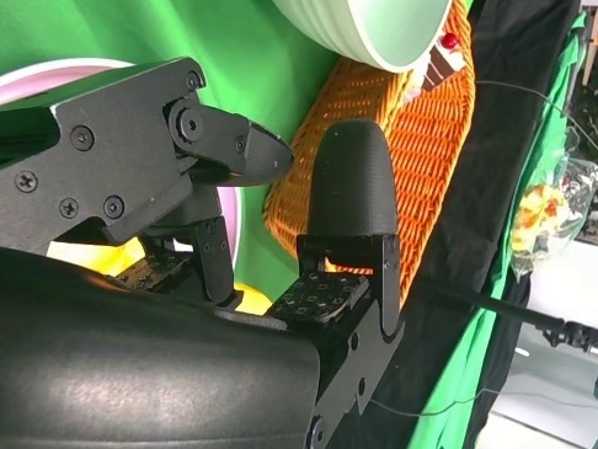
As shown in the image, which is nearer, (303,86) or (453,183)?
(303,86)

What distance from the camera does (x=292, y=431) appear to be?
0.301 feet

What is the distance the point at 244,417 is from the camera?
0.270 ft

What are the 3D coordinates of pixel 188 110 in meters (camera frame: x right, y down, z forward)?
(-0.026, -0.028, 0.117)

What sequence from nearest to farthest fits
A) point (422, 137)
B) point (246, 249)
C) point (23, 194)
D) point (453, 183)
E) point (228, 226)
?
point (23, 194)
point (228, 226)
point (246, 249)
point (422, 137)
point (453, 183)

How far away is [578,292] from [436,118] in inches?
61.89

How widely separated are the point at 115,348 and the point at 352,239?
94 millimetres

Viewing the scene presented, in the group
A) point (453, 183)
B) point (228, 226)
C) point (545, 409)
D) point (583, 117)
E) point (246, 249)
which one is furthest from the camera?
point (583, 117)

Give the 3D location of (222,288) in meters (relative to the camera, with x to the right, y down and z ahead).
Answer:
(-0.028, 0.024, 0.178)

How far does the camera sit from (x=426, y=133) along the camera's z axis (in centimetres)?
52.4

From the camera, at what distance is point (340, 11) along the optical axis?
9.14 inches

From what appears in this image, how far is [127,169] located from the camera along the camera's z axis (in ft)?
0.343

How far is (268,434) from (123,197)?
57 mm

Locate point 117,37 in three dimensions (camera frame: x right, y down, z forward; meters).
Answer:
(-0.089, -0.092, 0.240)

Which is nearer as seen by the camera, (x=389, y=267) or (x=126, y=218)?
(x=126, y=218)

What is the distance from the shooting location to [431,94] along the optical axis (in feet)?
1.728

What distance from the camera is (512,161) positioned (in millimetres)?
927

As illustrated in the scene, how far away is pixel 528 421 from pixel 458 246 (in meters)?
1.100

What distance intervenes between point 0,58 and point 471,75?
0.443 m

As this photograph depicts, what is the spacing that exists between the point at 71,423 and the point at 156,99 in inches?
2.84

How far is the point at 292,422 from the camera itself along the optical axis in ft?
0.301

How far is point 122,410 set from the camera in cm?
6.7
